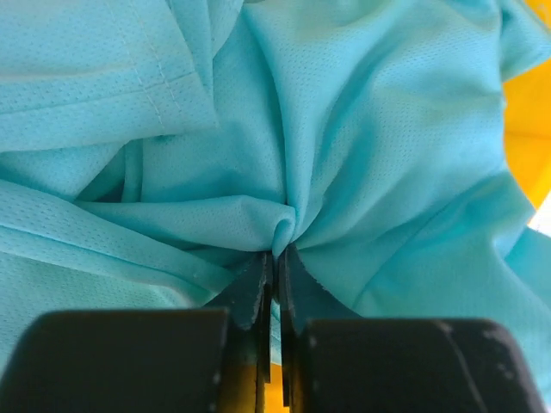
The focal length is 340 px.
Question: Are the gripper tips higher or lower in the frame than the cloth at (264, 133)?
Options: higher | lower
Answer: lower

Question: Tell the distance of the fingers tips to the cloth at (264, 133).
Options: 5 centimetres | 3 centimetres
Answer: 5 centimetres

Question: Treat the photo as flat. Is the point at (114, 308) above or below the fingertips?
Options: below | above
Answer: below

